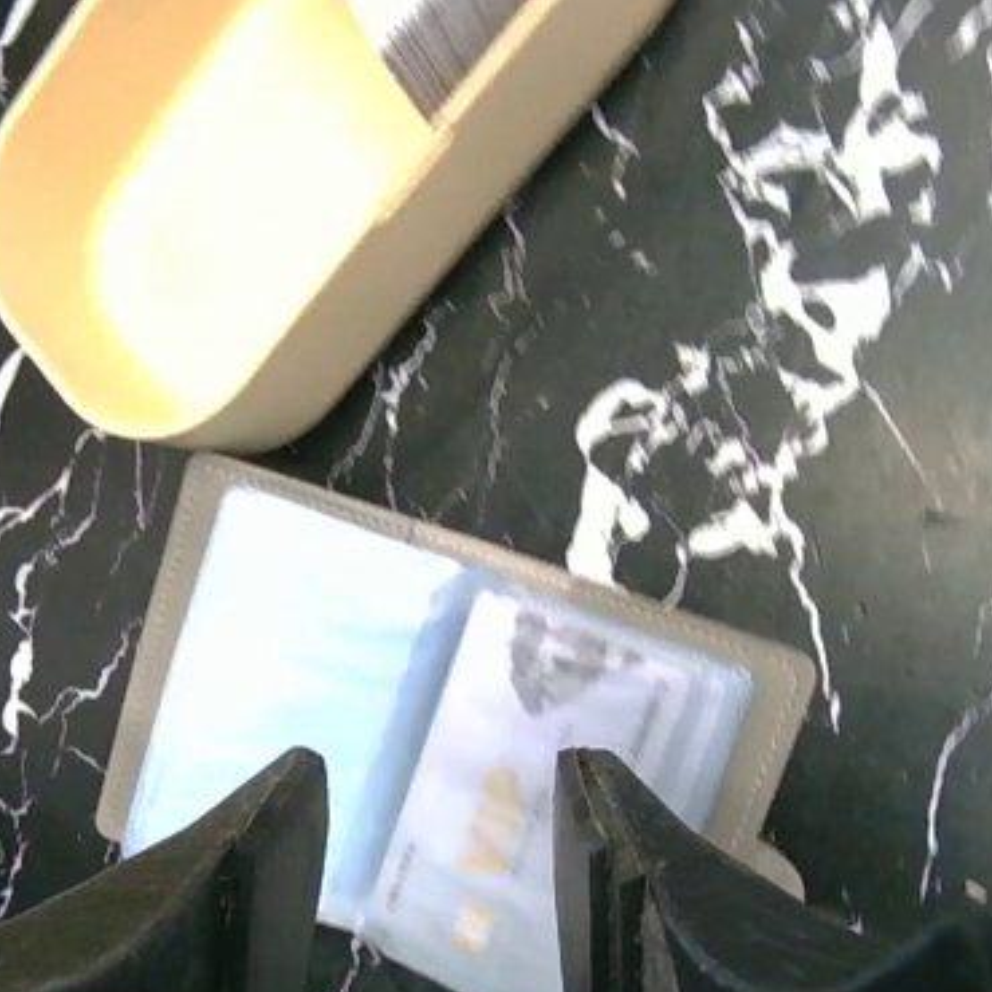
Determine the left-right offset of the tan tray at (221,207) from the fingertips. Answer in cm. Left: 6.2 cm.
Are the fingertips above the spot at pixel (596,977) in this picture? Yes.
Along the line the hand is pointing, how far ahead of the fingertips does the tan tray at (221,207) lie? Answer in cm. 18.7 cm.
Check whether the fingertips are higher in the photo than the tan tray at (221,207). No.
